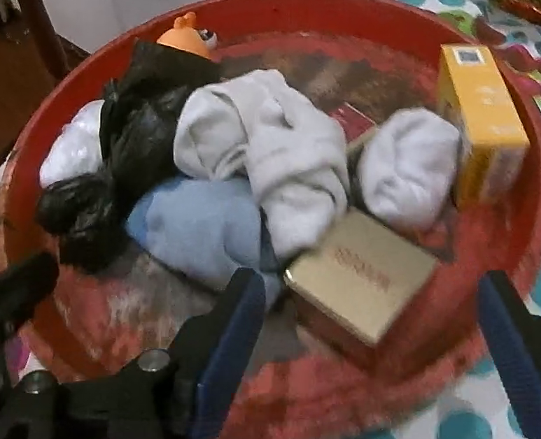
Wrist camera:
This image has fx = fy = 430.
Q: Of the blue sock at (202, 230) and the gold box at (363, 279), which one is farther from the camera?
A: The blue sock.
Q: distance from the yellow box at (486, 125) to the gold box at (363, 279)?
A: 9.8 cm.
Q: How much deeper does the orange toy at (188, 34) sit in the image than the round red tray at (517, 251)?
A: 9.8 cm.
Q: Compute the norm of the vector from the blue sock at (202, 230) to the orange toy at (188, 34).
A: 15.6 cm.
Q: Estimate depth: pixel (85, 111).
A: 24.7 cm.
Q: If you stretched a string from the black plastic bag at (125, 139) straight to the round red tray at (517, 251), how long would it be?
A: 20.7 cm.
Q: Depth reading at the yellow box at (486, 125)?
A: 18.2 cm.
